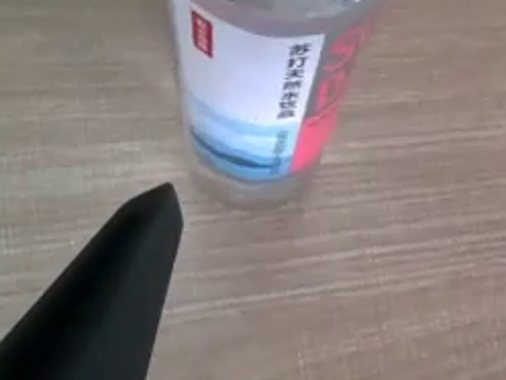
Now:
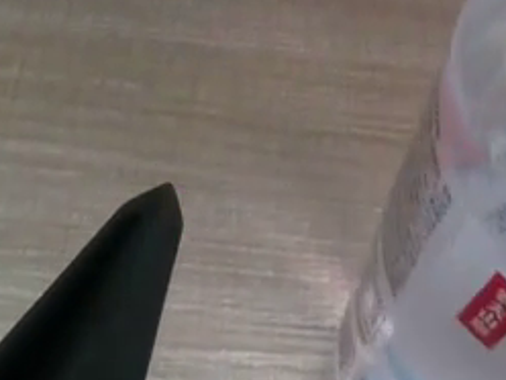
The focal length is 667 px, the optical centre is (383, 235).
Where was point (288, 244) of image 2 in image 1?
[143, 59]
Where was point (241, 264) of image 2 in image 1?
[109, 79]
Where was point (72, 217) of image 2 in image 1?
out of view
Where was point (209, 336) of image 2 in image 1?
[94, 134]
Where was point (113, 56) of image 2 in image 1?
out of view
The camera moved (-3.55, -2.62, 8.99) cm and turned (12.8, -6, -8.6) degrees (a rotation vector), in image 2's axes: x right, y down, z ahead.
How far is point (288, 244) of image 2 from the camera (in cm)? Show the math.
In image 1: (143, 59)
Lens distortion: small
With the camera's turn undone = (143, 59) rotated by (-12.8, 6, 8.6) degrees = (243, 188)
Disparity in y = 188 - 244 = -56 px
Pixels from centre = 188 - 235 = -47 px
Depth = (focal length * move down - pixels from centre * move ahead) / disparity = (667 * (-2.62) - (-47) * 8.99) / (-56) = (-1747.54 - (-422.53)) / (-56) = -1325.01 / (-56) = 23.7 cm
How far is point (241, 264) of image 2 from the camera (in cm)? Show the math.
In image 1: (109, 79)
Lens distortion: small
With the camera's turn undone = (109, 79) rotated by (-12.8, 6, 8.6) degrees = (208, 202)
Disparity in y = 202 - 264 = -62 px
Pixels from centre = 202 - 235 = -33 px
Depth = (focal length * move down - pixels from centre * move ahead) / disparity = (667 * (-2.62) - (-33) * 8.99) / (-62) = (-1747.54 - (-296.67)) / (-62) = -1450.87 / (-62) = 23.4 cm
